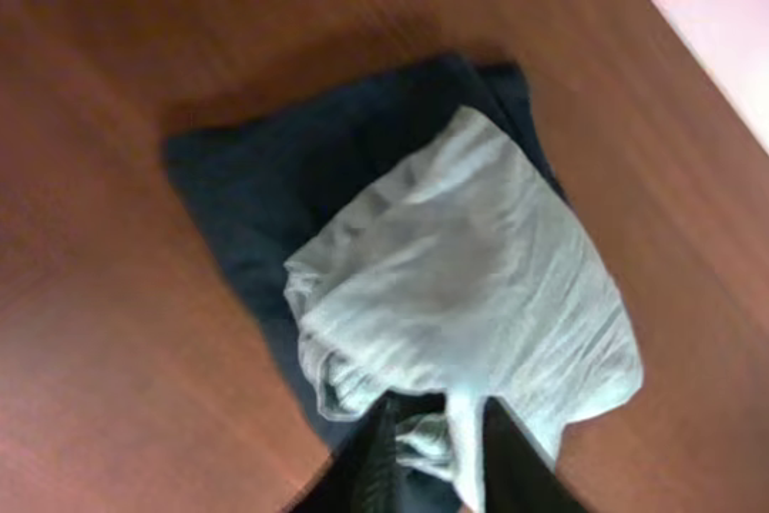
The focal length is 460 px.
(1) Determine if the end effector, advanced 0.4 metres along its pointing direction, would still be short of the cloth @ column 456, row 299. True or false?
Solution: False
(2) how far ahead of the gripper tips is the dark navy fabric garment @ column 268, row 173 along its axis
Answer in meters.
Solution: 0.20
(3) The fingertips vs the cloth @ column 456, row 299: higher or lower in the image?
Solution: Lower
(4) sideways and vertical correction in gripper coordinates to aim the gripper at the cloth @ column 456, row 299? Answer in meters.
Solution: 0.01 to the right, then 0.07 down
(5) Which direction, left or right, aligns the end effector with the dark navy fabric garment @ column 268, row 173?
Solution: left
